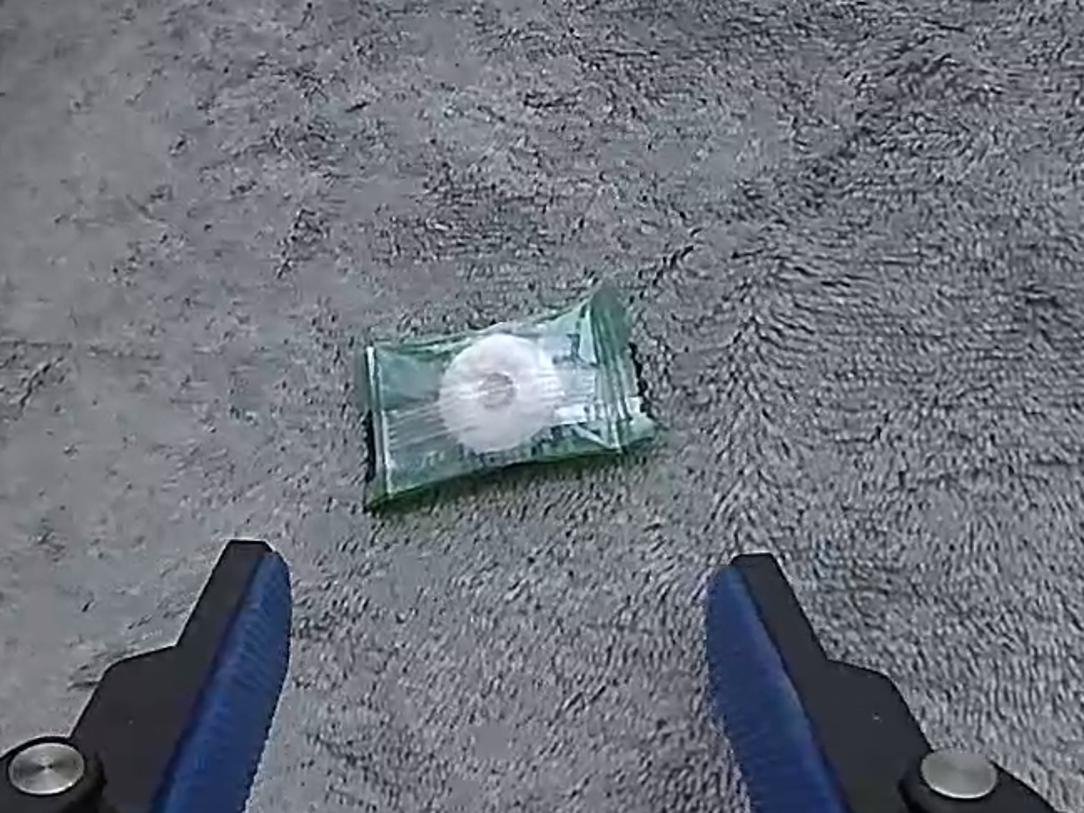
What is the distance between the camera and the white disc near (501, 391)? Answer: 14.9 centimeters
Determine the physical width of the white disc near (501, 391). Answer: 1.8 centimeters
